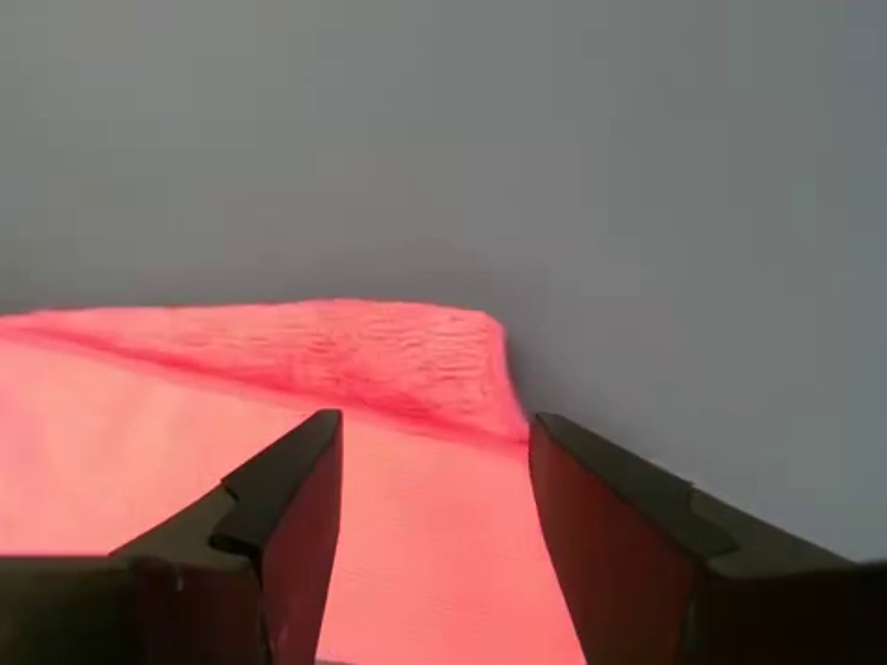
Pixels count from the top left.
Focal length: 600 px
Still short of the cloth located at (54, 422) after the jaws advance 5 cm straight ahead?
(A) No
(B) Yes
B
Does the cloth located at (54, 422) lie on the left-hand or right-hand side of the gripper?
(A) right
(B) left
B
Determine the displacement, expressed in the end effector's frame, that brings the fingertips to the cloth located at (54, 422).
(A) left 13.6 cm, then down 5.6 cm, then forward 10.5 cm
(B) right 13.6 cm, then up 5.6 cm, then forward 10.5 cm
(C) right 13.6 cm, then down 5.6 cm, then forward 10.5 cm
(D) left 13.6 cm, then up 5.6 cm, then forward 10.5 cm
A
